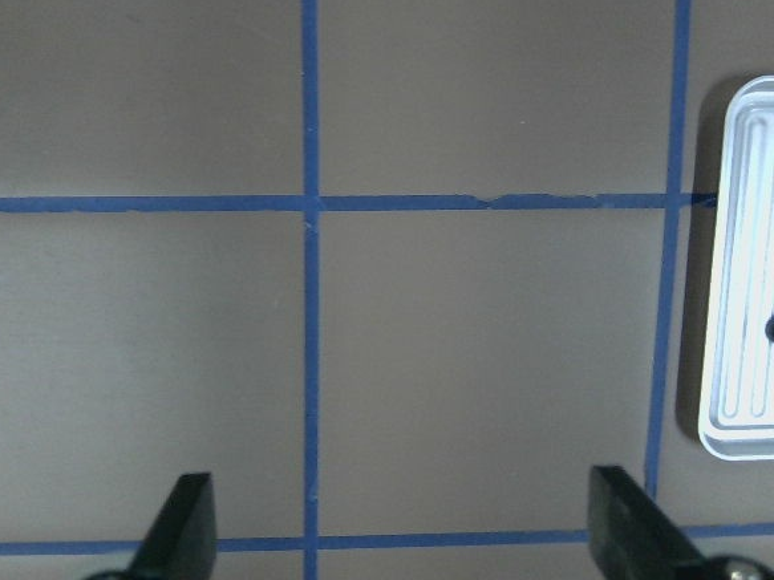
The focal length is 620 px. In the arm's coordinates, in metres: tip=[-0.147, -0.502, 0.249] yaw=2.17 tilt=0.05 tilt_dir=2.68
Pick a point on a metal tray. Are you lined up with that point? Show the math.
Metal tray: pixel (737, 275)
Where the gripper would land: (357, 319)
Error right in the picture: about 0.259 m
Error up in the picture: about 0.022 m
Picture right, in the arm's axes = (cos(yaw), sin(yaw)) = (cos(2.17), sin(2.17)) = (-0.564, 0.826)
Picture up, in the arm's axes = (-sin(yaw), cos(yaw)) = (-0.826, -0.564)
Move = error right * picture right + error up * picture up = 0.259 * (-0.564, 0.826) + 0.022 * (-0.826, -0.564) = (-0.164, 0.202) m
New position = tip + move = (-0.147, -0.502) + (-0.164, 0.202) = (-0.311, -0.300) m
Distance to move = sqrt((-0.164)^2 + 0.202^2) = 0.260 m
Lined up (within 0.02 m)? 0.260 >= 0.02, so no
